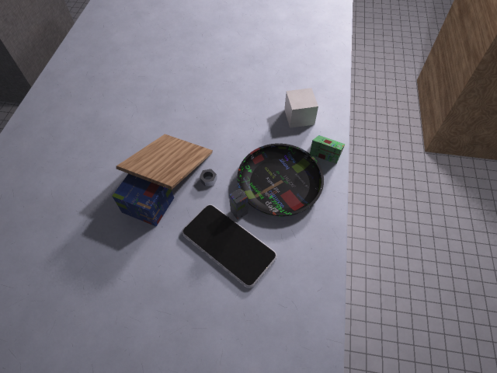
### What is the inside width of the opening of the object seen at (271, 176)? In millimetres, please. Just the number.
136

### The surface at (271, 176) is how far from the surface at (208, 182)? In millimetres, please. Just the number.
109

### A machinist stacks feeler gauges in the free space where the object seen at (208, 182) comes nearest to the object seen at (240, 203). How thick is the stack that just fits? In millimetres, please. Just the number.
58

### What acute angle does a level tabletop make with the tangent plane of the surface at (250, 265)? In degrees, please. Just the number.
0

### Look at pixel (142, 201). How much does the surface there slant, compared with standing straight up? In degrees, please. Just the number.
90

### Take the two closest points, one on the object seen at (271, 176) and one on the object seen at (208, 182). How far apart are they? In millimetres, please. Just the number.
36

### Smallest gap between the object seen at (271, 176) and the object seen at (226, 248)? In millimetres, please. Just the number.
36

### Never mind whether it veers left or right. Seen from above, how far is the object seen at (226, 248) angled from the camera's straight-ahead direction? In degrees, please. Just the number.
49

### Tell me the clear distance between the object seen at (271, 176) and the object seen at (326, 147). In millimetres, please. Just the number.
12

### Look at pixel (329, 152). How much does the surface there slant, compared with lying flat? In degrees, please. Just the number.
90

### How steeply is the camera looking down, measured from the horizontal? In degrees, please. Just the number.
57

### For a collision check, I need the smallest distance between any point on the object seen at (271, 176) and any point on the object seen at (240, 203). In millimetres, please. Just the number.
6

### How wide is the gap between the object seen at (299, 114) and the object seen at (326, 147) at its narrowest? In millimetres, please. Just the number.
26

